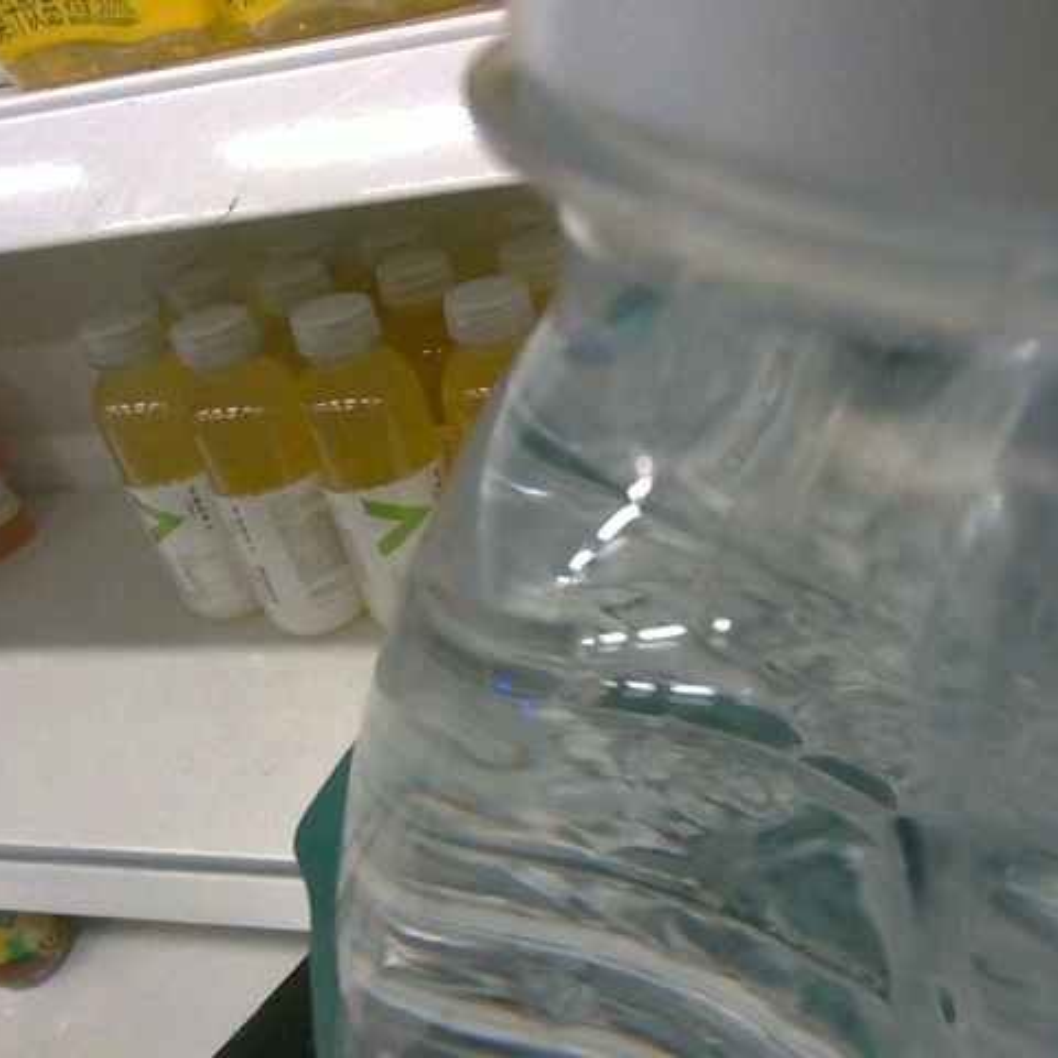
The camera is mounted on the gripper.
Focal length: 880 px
true length of the bottle near x=245, y=408	18.9 cm.
the bottle near x=245, y=408 grip opening	5.8 cm.
